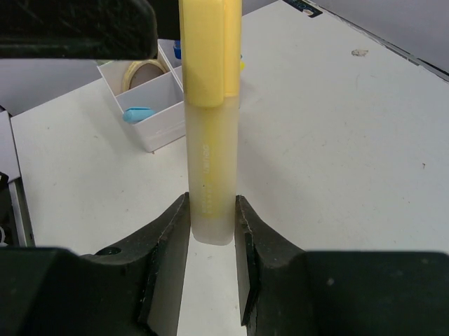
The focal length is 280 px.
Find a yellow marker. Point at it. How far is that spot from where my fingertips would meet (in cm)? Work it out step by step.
Where the fingertips would meet: pixel (213, 202), depth ≈ 14.9 cm
Yellow marker: pixel (211, 22), depth ≈ 9.4 cm
Ahead = object depth - fingertip depth = 9.4 - 14.9 = -5.5 cm
Right of the fingertips ≈ 0.2 cm
Down from the fingertips ≈ -6.8 cm
Straight-line distance = √(ahead² + right² + down²) = √((-5.5)² + 0.2² + (-6.8)²) = 8.7 cm
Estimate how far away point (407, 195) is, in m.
0.368
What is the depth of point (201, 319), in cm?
31.4
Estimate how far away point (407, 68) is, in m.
0.496
